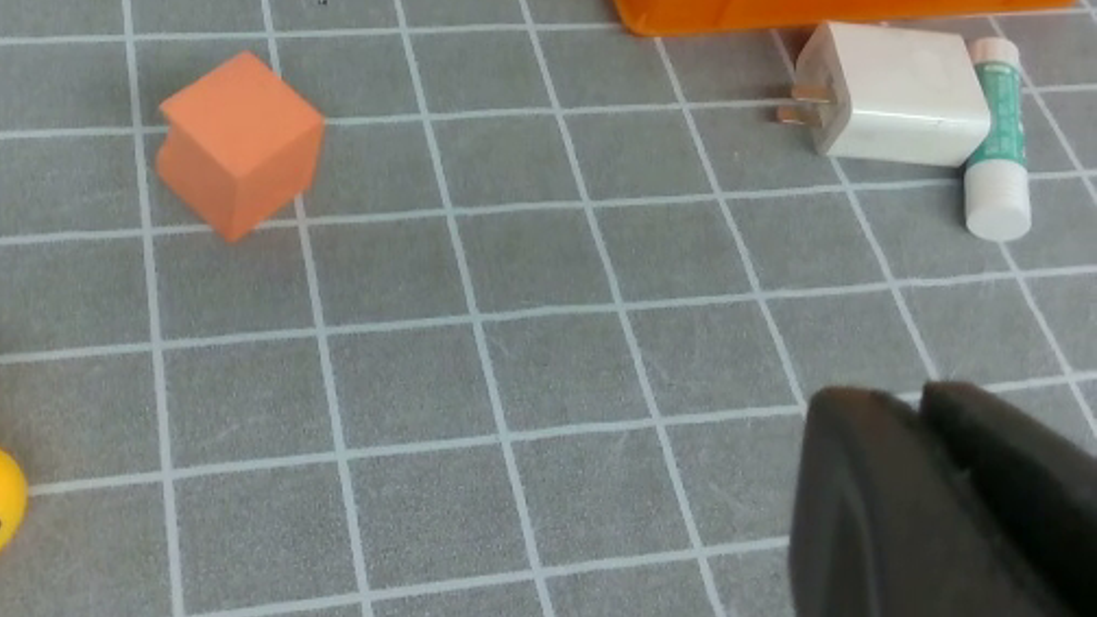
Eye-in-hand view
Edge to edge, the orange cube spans 4.8 centimeters.
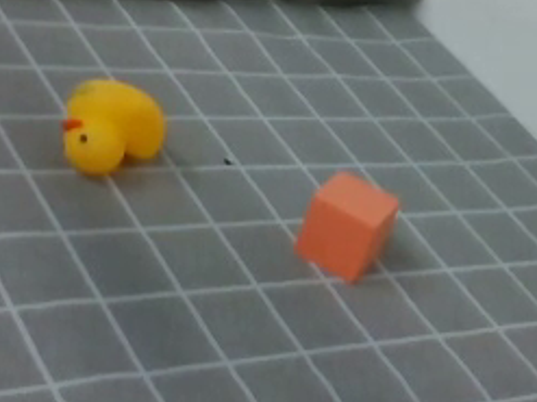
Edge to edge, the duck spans 4.9 centimeters.
